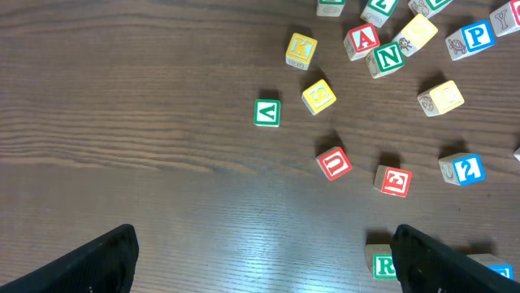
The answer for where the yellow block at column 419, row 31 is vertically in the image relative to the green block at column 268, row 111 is up.
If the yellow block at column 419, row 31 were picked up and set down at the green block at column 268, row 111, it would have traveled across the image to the left.
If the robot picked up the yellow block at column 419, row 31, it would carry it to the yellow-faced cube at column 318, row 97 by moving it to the left in the frame.
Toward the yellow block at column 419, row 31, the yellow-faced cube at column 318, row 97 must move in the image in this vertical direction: up.
